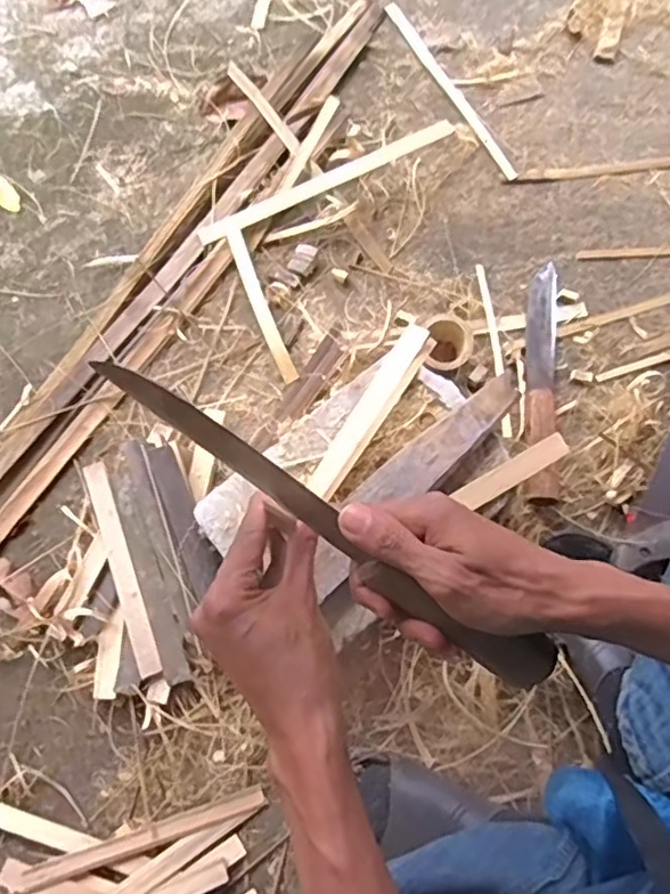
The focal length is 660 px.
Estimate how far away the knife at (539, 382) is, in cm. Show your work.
Edges: (541, 269), (541, 504)
True size across the view ≈ 27.4 cm
Size in pixels = 504 − 269 = 235 px
Depth = focal length × true size ÷ size in pixels = 660 × 27.4 ÷ 235 = 77.0 cm
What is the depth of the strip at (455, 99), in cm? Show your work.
Edges: (388, 4), (515, 179)
True size across the view ≈ 30.0 cm
Size in pixels = √((515 − 388)² + (179 − 4)²) = 216 px
Depth = focal length × true size ÷ size in pixels = 660 × 30.0 ÷ 216 = 91.7 cm
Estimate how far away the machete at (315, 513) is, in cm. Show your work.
Edges: (91, 365), (552, 670)
True size across the view ≈ 30.8 cm
Size in pixels = √((552 − 91)² + (670 − 365)²) = 553 px
Depth = focal length × true size ÷ size in pixels = 660 × 30.8 ÷ 553 = 36.8 cm
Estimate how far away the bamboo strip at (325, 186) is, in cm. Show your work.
Edges: (198, 239), (453, 124)
True size across the view ≈ 35.5 cm
Size in pixels = √((453 − 198)² + (239 − 124)²) = 280 px
Depth = focal length × true size ÷ size in pixels = 660 × 35.5 ÷ 280 = 83.7 cm
